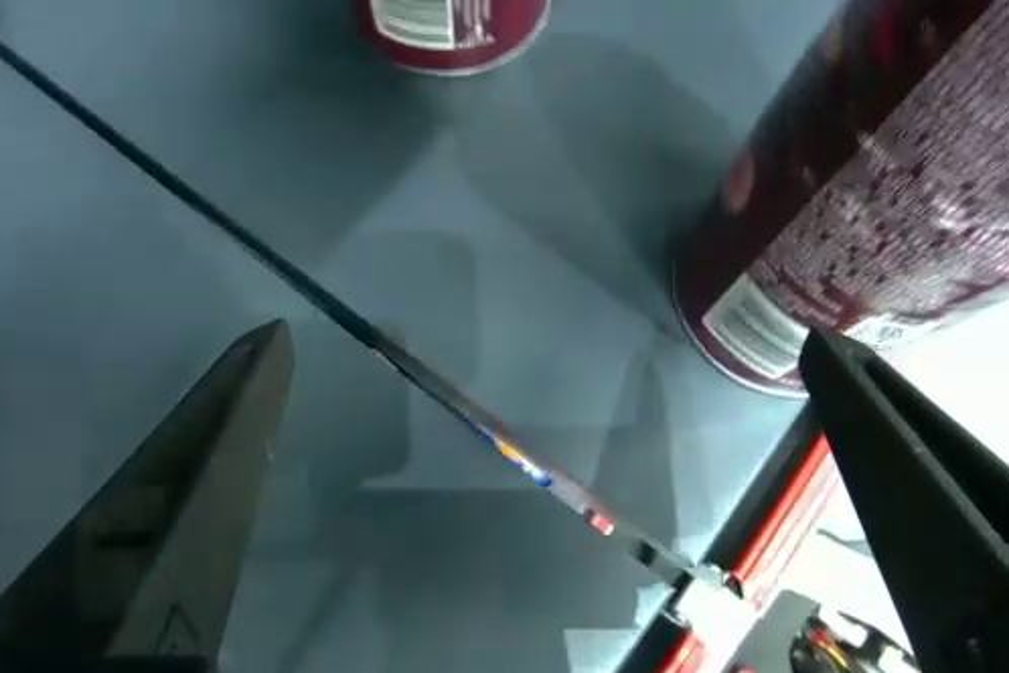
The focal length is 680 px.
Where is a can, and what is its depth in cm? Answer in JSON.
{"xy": [442, 37], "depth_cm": 19.5}
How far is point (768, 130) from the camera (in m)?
0.136
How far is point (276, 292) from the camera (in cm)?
20.3
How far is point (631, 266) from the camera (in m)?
0.203
